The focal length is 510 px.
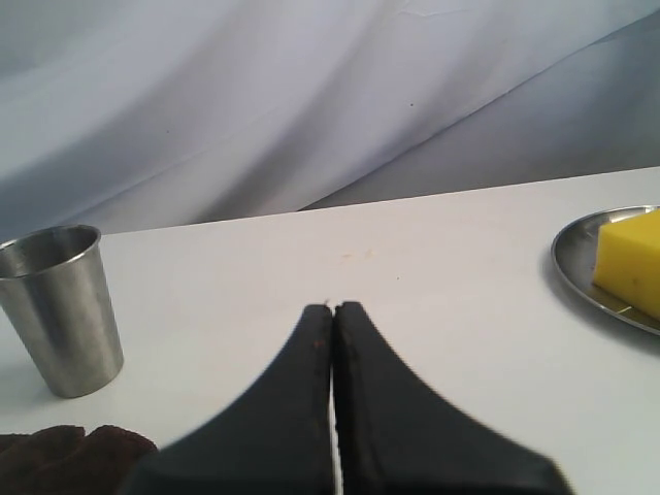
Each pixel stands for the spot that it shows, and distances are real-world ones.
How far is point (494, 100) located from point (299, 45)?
344 mm

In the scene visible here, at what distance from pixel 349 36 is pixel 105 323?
1.833 ft

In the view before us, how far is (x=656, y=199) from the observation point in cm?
62.0

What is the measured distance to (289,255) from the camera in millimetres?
594

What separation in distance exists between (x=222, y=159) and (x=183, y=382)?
18.57 inches

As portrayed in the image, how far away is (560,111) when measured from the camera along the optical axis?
88.3 cm

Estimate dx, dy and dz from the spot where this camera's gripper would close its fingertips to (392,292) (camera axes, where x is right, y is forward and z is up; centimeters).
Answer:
(6.2, 37.9, -3.5)

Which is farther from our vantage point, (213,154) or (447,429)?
(213,154)

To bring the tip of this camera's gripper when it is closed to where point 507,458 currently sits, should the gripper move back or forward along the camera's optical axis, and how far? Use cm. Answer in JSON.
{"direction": "back", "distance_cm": 6.1}

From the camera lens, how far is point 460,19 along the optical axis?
0.79 meters

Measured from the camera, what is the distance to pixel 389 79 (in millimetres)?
815

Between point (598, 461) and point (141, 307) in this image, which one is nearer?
point (598, 461)

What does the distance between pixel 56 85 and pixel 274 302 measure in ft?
1.58

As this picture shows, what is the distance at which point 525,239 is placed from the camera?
0.56 metres

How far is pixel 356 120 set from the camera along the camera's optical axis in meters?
0.84

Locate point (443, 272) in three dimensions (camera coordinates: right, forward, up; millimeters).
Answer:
(118, 517, -49)

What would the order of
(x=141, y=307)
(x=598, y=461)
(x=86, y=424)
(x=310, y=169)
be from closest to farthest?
(x=598, y=461) < (x=86, y=424) < (x=141, y=307) < (x=310, y=169)

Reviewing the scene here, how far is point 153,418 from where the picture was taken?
388 mm

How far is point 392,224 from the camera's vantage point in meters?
0.64

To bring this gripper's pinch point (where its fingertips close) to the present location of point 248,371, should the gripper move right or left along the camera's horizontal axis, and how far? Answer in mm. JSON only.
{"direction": "left", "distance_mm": 67}

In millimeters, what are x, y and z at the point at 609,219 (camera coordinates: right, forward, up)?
(301, 548, 6)

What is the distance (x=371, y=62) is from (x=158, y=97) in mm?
330

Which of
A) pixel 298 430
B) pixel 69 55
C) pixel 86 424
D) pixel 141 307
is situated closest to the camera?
pixel 298 430

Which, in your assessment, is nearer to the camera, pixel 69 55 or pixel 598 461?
pixel 598 461

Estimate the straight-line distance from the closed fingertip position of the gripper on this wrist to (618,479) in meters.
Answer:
0.28

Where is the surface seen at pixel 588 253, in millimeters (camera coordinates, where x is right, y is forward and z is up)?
(258, 508, -28)

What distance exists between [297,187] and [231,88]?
20.0 cm
